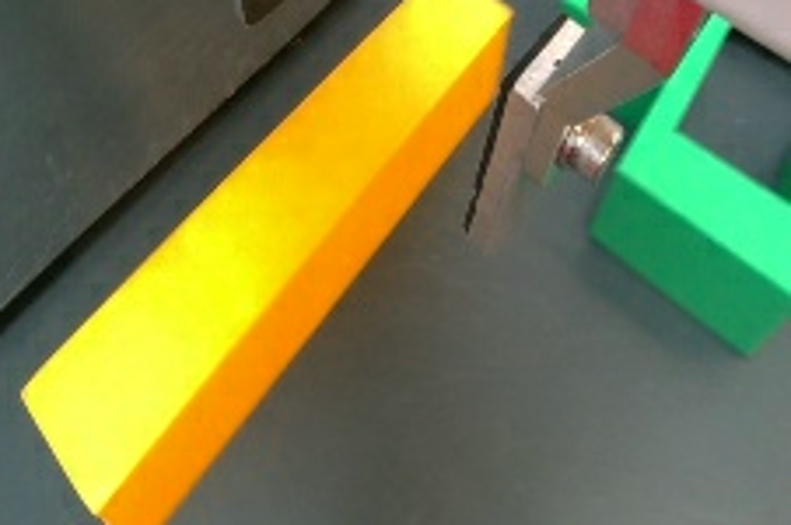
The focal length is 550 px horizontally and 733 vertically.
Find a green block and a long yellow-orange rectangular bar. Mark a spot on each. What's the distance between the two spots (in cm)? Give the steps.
Green block: at (708, 236), depth ≈ 17.9 cm
Long yellow-orange rectangular bar: at (145, 393), depth ≈ 14.8 cm
Offset across the image ≈ 17.8 cm
Depth offset = 17.9 - 14.8 = 3.1 cm
Total distance = √(offset across the image² + depth offset²) = √(17.8² + 3.1²) = 18.1 cm
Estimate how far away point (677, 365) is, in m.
0.189
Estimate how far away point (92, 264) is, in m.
0.212
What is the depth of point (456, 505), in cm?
16.8
